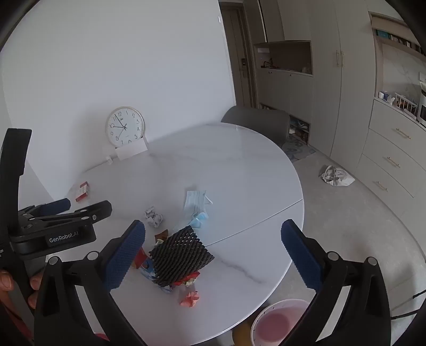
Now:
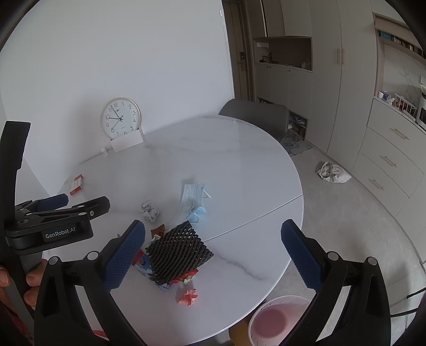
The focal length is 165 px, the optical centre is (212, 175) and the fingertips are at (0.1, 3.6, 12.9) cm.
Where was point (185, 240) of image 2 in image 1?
[187, 243]
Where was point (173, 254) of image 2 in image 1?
[175, 258]
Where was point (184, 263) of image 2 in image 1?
[185, 266]
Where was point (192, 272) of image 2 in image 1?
[194, 274]
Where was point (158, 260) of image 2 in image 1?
[160, 263]
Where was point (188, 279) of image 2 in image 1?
[190, 281]
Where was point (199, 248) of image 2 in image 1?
[200, 251]
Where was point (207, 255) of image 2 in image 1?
[208, 258]
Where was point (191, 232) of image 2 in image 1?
[192, 236]
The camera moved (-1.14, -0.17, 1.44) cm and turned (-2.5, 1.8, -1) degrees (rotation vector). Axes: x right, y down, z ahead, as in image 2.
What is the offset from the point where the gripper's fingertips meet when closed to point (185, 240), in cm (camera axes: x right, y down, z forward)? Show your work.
Match in image 1: (187, 243)
Lens distortion: small
Without the rotation = (187, 243) rotated by (2.5, -1.8, 1) degrees = (181, 235)
Disparity in y = 235 - 240 = -5 px, too small to triangulate
Depth ≈ 30.8 cm
Right of the camera ≈ -5.4 cm
Down from the camera ≈ 13.0 cm
Offset = (right, down, depth) - fingertips = (-5.4, 13.0, 30.8) - (0.1, 3.6, 12.9) = (-5.5, 9.4, 17.9) cm
Would closing now pinch that exact spot? no
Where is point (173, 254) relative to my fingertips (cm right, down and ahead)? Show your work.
Match in image 1: (175, 258)
Lens distortion: too large to triangulate
Depth ≈ 29.3 cm
Right of the camera ≈ -7.8 cm
Down from the camera ≈ 15.8 cm
Offset = (right, down, depth) - fingertips = (-7.8, 15.8, 29.3) - (0.1, 3.6, 12.9) = (-7.9, 12.2, 16.4) cm
Would closing now pinch that exact spot? no
